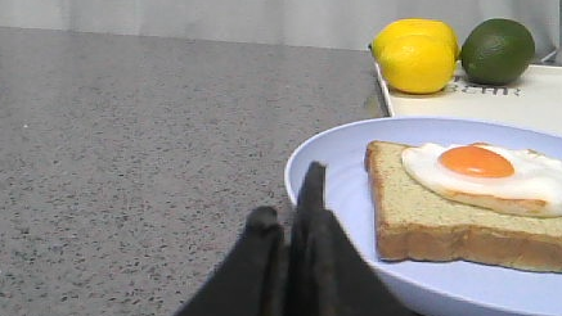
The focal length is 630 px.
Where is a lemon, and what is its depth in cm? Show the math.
Pixel: (417, 64)
Edges: (380, 63), (454, 63)
Size in the image = 454 - 380 = 74 px
True size ~ 6.9 cm
Distance from the camera = focal length * true size / size in the image = 630 * 6.9 / 74 = 58.7 cm
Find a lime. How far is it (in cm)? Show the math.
Pixel: (499, 48)
Edges: (461, 51), (534, 51)
Size in the image = 534 - 461 = 73 px
True size ~ 7.1 cm
Distance from the camera = focal length * true size / size in the image = 630 * 7.1 / 73 = 61.3 cm
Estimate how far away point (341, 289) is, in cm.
8.8
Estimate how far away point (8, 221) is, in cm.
33.9
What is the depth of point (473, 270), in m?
0.310
